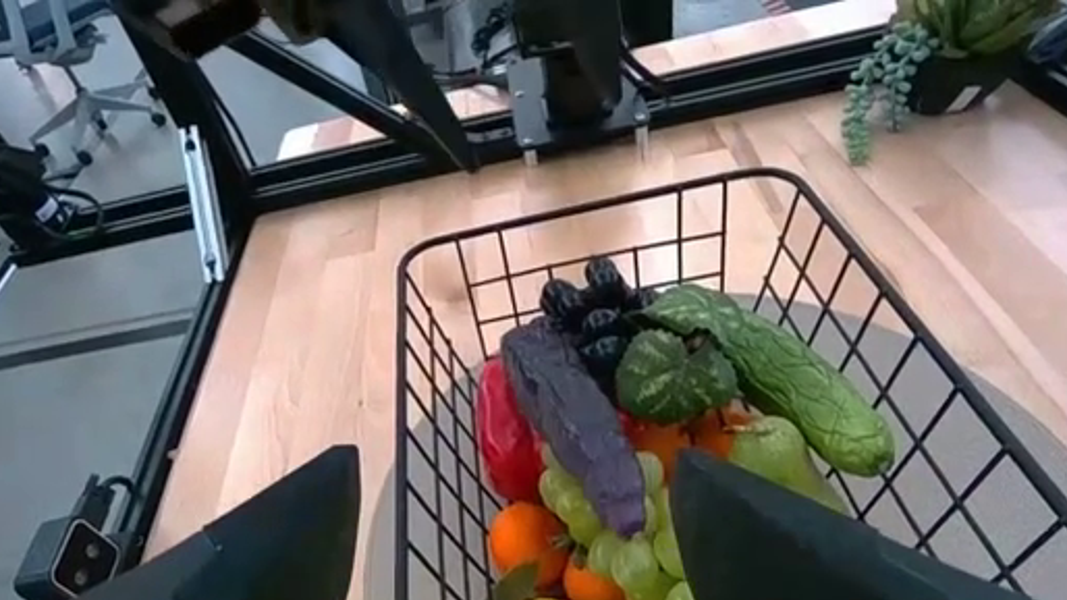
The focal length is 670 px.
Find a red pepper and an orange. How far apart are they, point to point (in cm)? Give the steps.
Red pepper: at (507, 443), depth ≈ 35.5 cm
Orange: at (526, 530), depth ≈ 33.8 cm
Offset in the image plane ≈ 4.3 cm
Depth offset = 35.5 - 33.8 = 1.7 cm
Straight-line distance = √(offset in the image plane² + depth offset²) = √(4.3² + 1.7²) = 4.6 cm
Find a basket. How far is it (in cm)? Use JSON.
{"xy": [1011, 515], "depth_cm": 33.1}
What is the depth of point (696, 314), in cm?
29.6
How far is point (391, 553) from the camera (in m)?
0.396
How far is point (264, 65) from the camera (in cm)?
60.7
